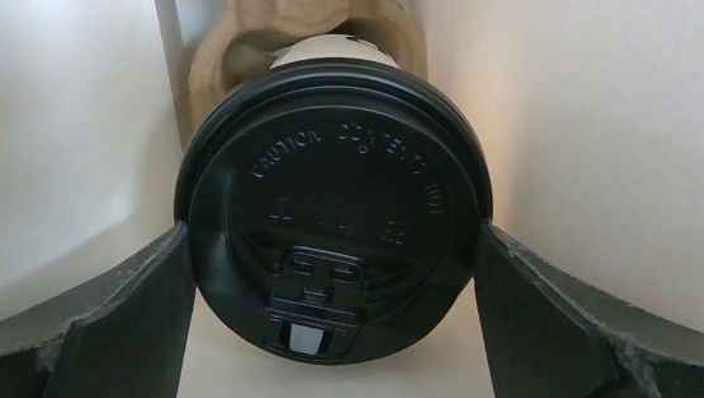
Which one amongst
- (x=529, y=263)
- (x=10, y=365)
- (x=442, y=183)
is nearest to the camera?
(x=10, y=365)

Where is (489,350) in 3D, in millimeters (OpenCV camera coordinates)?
(33, 36, 134)

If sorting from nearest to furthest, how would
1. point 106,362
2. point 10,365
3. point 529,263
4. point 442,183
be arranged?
point 10,365 < point 106,362 < point 529,263 < point 442,183

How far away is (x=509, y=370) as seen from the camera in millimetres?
119

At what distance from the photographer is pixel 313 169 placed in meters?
0.137

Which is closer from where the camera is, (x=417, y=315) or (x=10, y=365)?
(x=10, y=365)

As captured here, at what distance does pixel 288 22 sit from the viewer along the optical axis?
209 mm

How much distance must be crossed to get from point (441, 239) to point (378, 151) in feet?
0.097

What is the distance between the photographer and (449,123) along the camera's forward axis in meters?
0.136

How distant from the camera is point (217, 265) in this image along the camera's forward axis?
146mm

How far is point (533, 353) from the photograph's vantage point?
0.341 ft

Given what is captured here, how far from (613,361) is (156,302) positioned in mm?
84

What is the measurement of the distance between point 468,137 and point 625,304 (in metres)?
0.057

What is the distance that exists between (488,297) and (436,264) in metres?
0.018

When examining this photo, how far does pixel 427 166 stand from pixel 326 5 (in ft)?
0.336

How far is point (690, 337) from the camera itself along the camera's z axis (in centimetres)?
7.9

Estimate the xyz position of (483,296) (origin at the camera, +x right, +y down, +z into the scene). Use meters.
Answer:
(0.033, 0.024, 0.139)

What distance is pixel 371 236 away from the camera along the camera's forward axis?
14.5 centimetres

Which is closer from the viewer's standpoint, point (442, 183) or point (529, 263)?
point (529, 263)

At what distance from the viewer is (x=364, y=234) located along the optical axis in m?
0.144

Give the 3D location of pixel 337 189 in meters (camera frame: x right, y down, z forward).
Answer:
(-0.004, -0.003, 0.139)

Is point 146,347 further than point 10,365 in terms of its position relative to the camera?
Yes

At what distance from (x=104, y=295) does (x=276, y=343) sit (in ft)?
0.225
